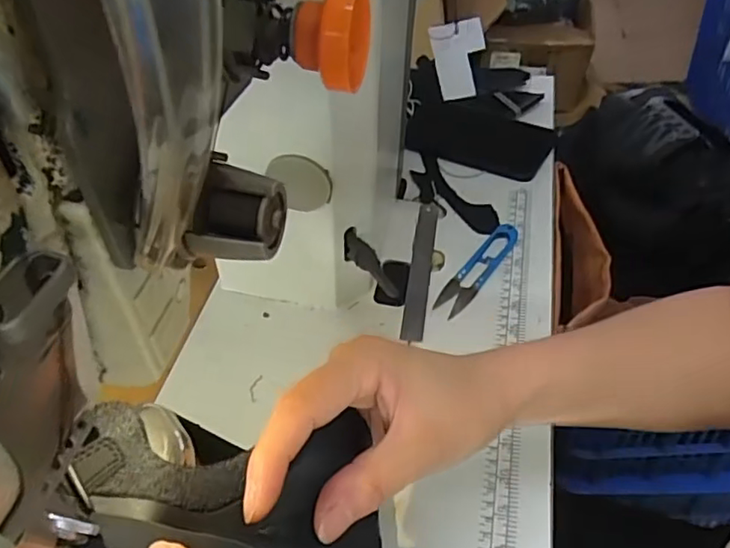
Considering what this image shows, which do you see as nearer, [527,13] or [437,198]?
[437,198]

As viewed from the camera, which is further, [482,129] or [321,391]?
[482,129]

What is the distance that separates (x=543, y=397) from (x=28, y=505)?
0.234 metres

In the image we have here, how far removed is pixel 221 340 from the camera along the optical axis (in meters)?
0.476

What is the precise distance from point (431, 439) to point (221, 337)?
268 mm

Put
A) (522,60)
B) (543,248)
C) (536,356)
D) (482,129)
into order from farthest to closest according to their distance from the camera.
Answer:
(522,60) → (482,129) → (543,248) → (536,356)

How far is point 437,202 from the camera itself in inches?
23.66

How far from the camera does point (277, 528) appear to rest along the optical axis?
23.3cm

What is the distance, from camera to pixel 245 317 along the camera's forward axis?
1.632 ft

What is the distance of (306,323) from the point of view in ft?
1.633

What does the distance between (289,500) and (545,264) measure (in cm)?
36.4

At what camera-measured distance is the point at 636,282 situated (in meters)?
0.662

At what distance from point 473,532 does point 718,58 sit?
5.982ft

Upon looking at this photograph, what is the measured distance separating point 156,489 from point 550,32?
1659 mm

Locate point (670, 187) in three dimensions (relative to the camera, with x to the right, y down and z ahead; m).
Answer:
(0.310, -0.088, 0.602)

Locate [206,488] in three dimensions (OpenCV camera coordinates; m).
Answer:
(-0.061, 0.083, 0.230)

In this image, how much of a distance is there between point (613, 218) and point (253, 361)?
0.406m

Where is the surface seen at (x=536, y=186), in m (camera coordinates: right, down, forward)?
(0.172, -0.087, 0.594)

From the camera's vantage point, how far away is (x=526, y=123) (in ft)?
2.133

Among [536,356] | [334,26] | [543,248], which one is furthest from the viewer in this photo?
[543,248]

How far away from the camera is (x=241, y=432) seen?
0.434 metres

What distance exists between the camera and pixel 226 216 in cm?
13.4
